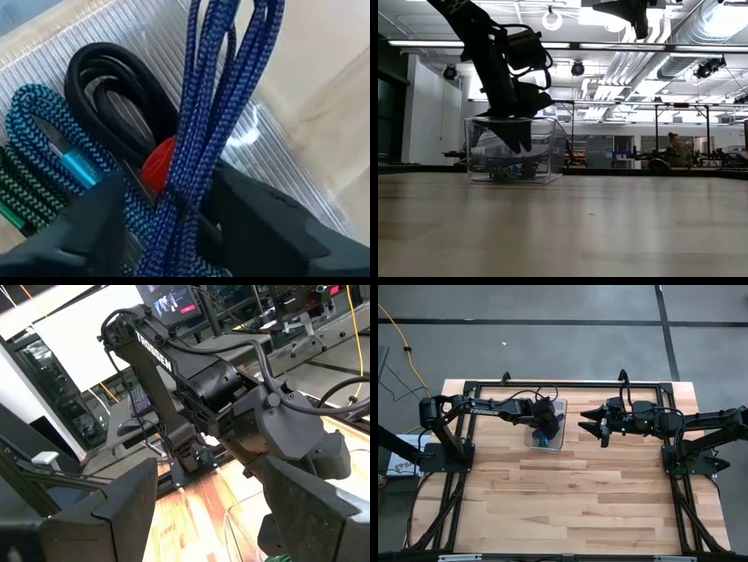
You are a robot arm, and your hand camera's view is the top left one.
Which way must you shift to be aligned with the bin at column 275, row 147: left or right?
right
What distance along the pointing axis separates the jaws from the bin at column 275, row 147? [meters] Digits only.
0.055
